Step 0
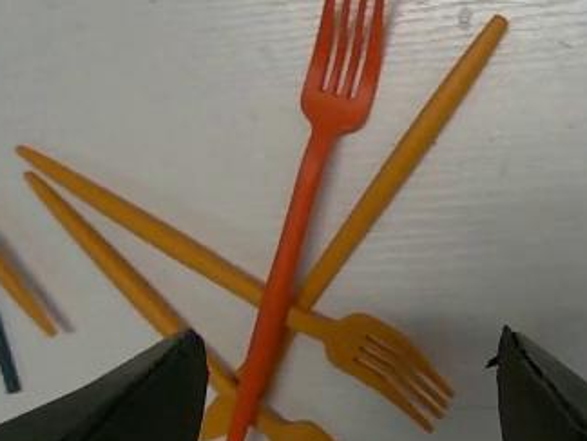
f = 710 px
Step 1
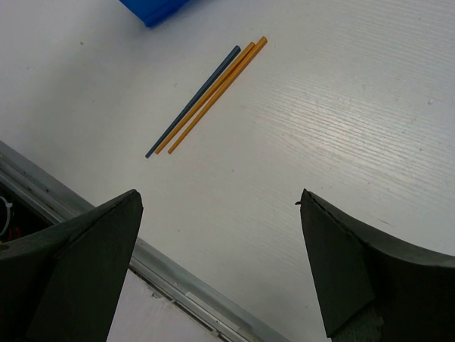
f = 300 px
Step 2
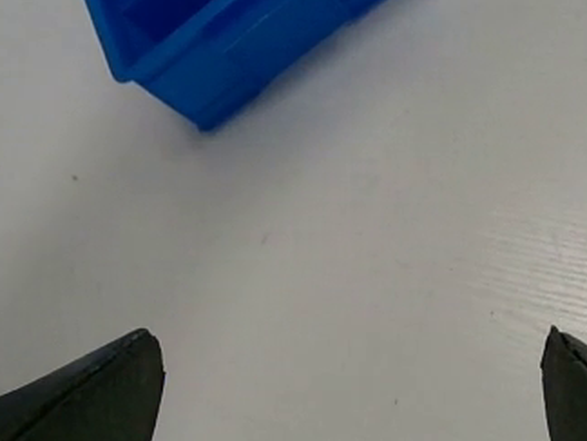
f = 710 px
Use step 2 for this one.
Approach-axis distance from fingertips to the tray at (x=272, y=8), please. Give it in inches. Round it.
13 inches

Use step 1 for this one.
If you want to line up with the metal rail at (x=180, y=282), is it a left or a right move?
left

